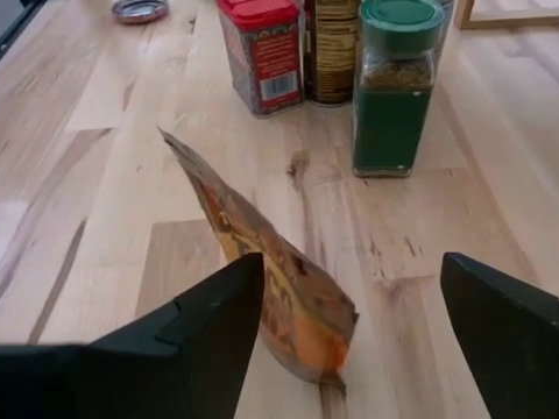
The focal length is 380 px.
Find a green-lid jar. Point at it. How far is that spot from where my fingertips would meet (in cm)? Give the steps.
Where the fingertips would meet: pixel (358, 273), depth ~ 10.9 cm
Green-lid jar: pixel (401, 22), depth ~ 19.8 cm
Ahead = object depth - fingertip depth = 19.8 - 10.9 = 8.9 cm
Right of the fingertips ~ 3.1 cm
Down from the fingertips ~ -11.6 cm
Distance = sqrt(ahead**2 + right**2 + down**2) = sqrt(8.9**2 + 3.1**2 + (-11.6)**2) = 14.9 cm
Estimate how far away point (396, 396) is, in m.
0.178
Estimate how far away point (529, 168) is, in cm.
27.1
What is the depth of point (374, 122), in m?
0.230
